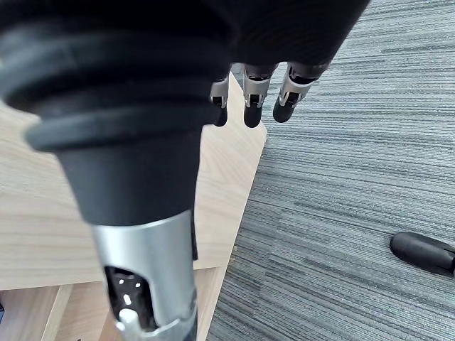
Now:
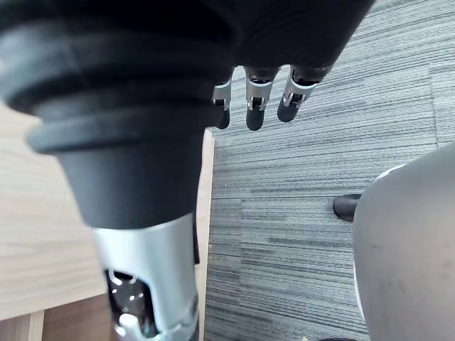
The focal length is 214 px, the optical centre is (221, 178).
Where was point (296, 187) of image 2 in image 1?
[349, 213]
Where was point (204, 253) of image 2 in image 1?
[227, 253]
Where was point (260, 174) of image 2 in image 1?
[309, 188]
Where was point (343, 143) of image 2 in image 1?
[416, 178]
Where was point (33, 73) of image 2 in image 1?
on the gripper
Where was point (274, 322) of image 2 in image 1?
out of view
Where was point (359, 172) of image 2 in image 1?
[428, 216]
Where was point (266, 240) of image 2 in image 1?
[300, 259]
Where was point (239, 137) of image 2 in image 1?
[294, 143]
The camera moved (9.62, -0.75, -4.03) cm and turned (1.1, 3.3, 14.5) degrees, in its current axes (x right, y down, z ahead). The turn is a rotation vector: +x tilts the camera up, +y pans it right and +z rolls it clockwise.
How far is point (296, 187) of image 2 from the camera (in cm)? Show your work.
Same point in image 1: (349, 213)
Lens distortion: small
Corrected for the turn = (349, 213) rotated by (-1.1, -3.3, -14.5) degrees = (338, 185)
Disparity in x = 338 - 296 = 42 px
Pixels from centre = 338 - 221 = 117 px
Depth = (focal length * move right - pixels from centre * move ahead) / disparity = (214 * 9.62 - 117 * (-4.03)) / 42 = (2058.68 - (-471.51)) / 42 = 2530.19 / 42 = 60.2 cm
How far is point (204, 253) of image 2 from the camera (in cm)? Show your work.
Same point in image 1: (227, 253)
Lens distortion: small
Corrected for the turn = (227, 253) rotated by (-1.1, -3.3, -14.5) degrees = (234, 255)
Disparity in x = 234 - 204 = 30 px
Pixels from centre = 234 - 221 = 13 px
Depth = (focal length * move right - pixels from centre * move ahead) / disparity = (214 * 9.62 - 13 * (-4.03)) / 30 = (2058.68 - (-52.39)) / 30 = 2111.07 / 30 = 70.4 cm
